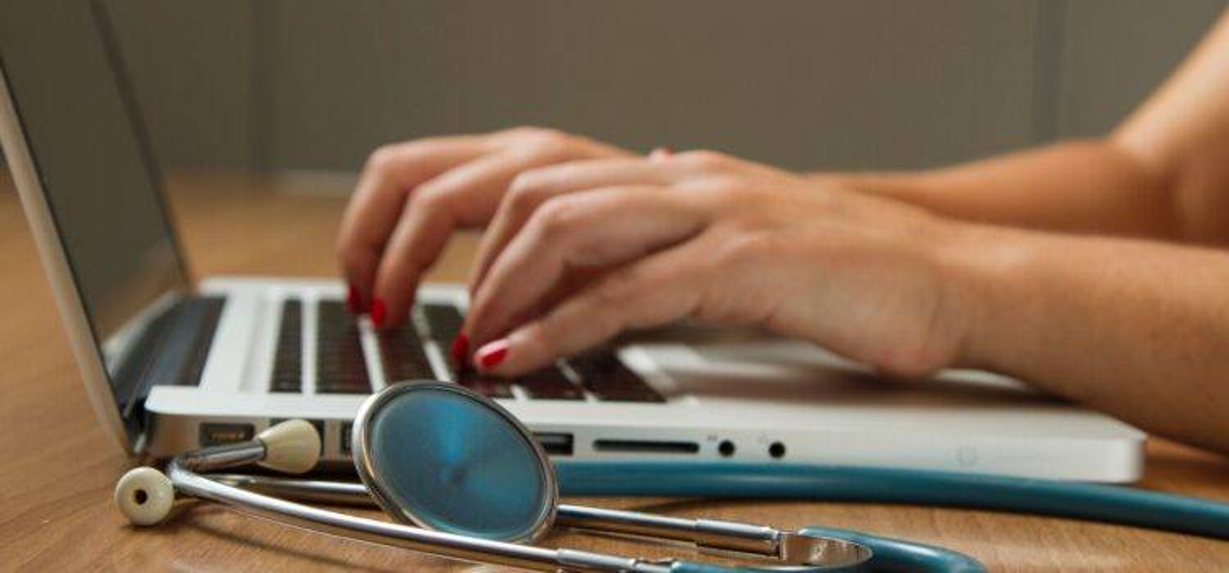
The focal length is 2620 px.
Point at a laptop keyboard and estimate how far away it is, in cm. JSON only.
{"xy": [418, 364], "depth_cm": 70.8}
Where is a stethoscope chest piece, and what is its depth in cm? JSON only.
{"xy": [454, 464], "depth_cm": 52.3}
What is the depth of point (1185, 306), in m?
0.676
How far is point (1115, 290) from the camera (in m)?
0.682
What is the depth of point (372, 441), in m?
0.516
